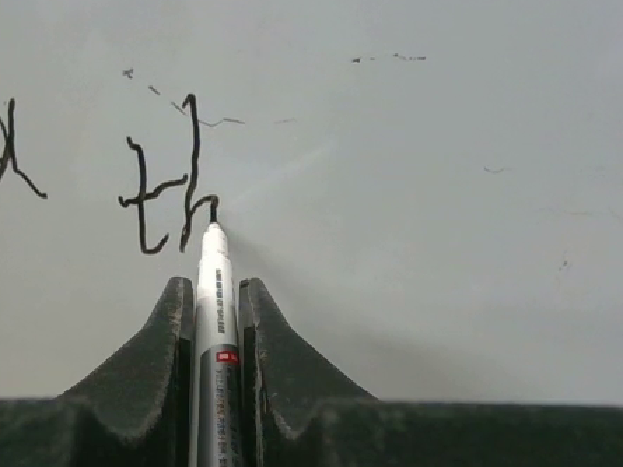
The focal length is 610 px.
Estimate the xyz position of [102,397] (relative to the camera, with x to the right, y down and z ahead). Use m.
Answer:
(-0.029, 0.022, 0.080)

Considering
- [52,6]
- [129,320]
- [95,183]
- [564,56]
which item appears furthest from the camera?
[129,320]

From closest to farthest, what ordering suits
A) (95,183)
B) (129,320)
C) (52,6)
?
(52,6) < (95,183) < (129,320)

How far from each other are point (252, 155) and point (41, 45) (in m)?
0.08

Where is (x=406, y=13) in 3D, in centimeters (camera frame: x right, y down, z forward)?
(2.4, -5.7, 16.0)

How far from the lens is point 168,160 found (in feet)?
0.65

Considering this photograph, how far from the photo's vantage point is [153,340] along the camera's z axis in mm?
104

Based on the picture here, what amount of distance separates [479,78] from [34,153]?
151 mm

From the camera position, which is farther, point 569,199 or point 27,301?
point 27,301

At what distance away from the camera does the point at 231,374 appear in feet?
0.31

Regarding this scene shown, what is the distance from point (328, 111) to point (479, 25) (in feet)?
0.15

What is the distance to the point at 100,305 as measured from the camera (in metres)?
0.23

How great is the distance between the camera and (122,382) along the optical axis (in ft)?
0.29

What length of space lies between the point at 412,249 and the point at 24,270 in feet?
0.51

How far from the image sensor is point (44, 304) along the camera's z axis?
0.799ft

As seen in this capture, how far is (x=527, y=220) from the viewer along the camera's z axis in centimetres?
17.7

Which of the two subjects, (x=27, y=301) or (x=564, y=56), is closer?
(x=564, y=56)

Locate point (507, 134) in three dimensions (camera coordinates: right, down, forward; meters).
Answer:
(0.051, -0.026, 0.168)

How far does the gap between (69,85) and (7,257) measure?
8.6 centimetres

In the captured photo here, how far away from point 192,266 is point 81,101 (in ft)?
0.23

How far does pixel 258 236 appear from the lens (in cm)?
20.2

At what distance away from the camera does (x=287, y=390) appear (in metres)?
0.09
